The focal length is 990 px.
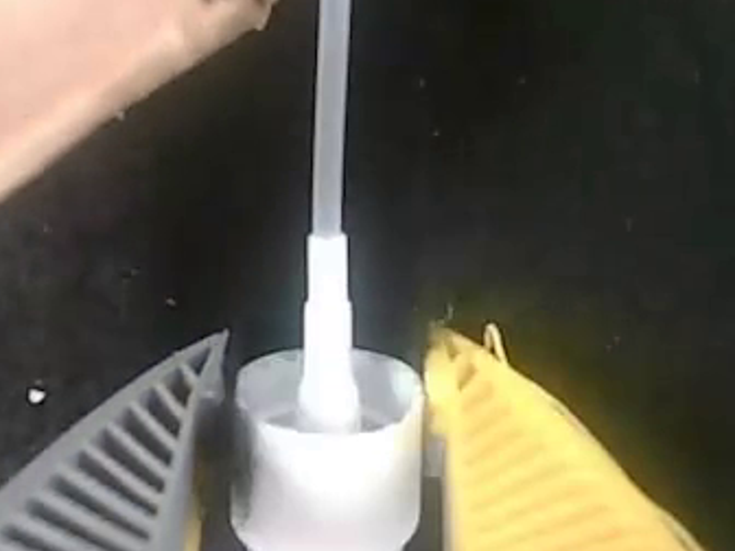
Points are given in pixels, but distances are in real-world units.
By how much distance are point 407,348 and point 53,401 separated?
4.7 cm

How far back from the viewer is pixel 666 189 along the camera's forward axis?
129 millimetres

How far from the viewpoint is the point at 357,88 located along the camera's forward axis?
12.6cm

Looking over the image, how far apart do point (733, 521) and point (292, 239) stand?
71 mm

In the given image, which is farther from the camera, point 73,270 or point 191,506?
point 73,270

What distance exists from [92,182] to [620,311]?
71 mm

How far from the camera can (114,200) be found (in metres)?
0.127

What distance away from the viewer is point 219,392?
122 mm

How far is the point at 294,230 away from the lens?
5.11 inches

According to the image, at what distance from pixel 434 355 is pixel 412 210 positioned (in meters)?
0.019

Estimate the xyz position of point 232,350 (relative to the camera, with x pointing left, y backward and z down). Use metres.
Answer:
(0.018, -0.132, 0.010)

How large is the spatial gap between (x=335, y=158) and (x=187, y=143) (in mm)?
19

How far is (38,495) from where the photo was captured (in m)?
0.099

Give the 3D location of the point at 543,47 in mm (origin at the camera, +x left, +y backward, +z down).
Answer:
(-22, -125, -29)

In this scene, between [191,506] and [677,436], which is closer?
[191,506]

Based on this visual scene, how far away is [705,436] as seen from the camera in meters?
0.135

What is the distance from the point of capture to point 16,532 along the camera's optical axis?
94 millimetres

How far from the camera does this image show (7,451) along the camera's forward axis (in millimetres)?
134

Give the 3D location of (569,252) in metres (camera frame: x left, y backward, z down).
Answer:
(-0.027, -0.130, -0.003)

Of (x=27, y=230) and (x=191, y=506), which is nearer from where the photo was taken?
(x=191, y=506)
